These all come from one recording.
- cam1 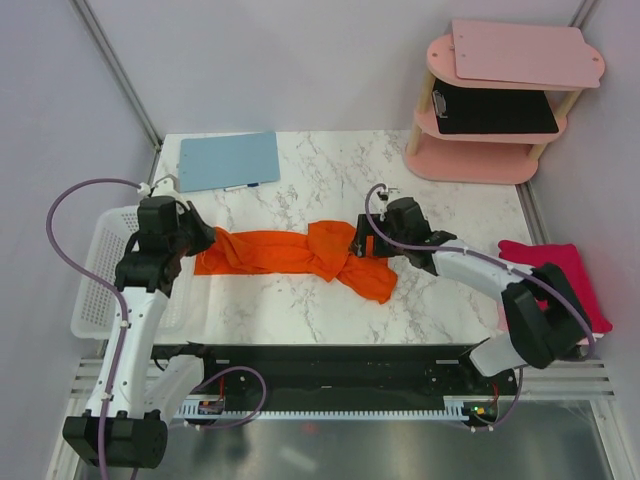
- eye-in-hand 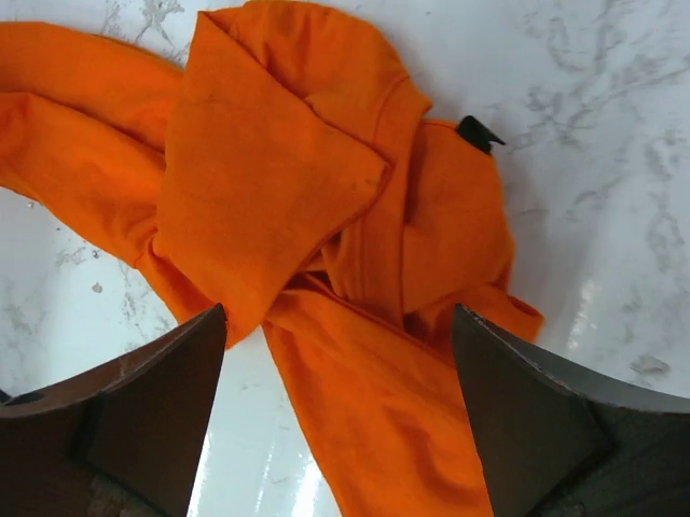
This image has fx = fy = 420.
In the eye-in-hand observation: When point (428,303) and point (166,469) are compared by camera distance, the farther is point (428,303).
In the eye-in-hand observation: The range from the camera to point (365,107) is 183 millimetres.
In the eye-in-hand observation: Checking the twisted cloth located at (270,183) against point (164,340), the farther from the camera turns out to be the twisted cloth located at (270,183).
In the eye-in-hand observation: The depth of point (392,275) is 180 millimetres.
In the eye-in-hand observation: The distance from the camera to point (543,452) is 83 millimetres.
